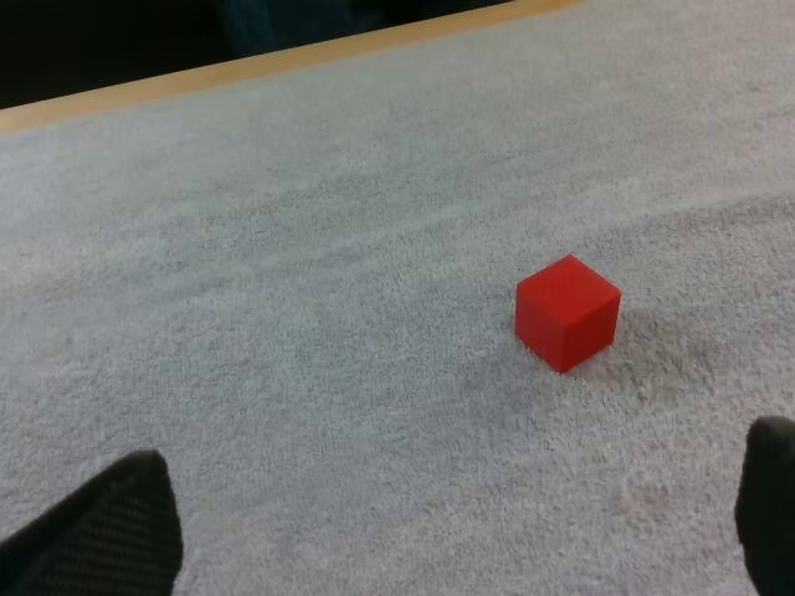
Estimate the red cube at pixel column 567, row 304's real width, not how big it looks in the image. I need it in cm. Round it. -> Looks like 6 centimeters.
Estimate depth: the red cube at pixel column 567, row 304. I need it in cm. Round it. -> Around 39 centimeters.
